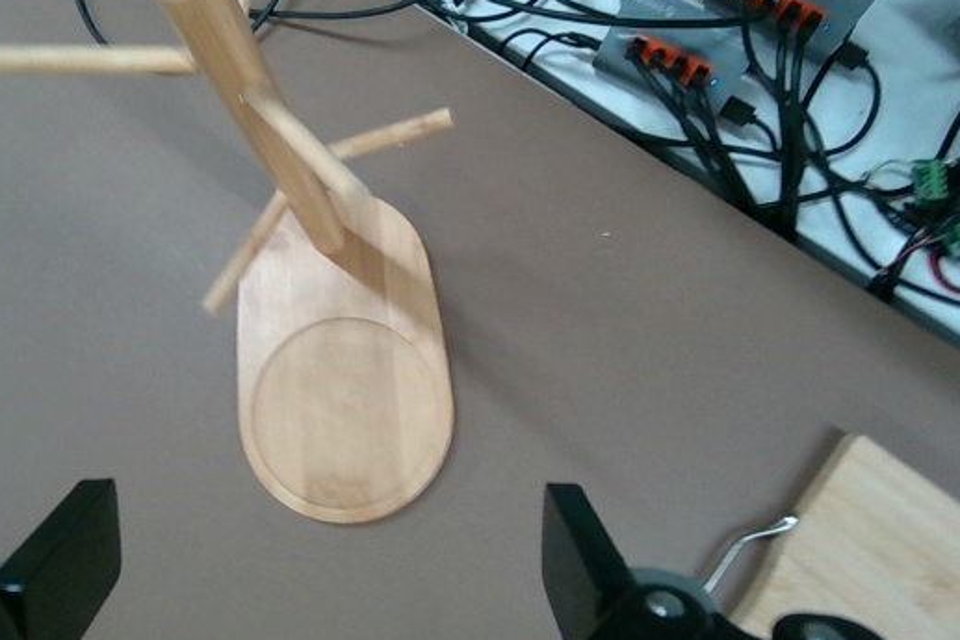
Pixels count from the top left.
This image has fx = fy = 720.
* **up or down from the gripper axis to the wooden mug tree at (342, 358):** down
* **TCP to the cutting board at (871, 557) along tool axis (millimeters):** 223
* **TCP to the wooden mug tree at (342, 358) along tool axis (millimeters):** 301
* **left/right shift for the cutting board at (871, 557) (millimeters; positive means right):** +287
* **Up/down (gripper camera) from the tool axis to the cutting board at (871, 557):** down
